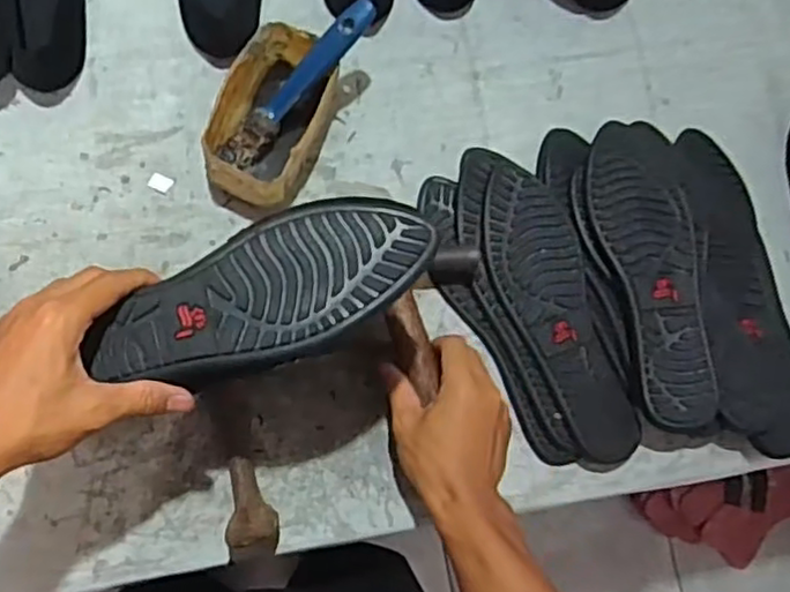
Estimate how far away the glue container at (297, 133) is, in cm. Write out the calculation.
Edge pixels: (306, 31), (237, 205)
True size ≈ 14.8 cm
Size in pixels = √((306 - 237)² + (205 - 31)²) = 187 px
Focal length ≈ 770 px
Depth = focal length · true size / size in pixels = 770 · 14.8 / 187 = 60.9 cm
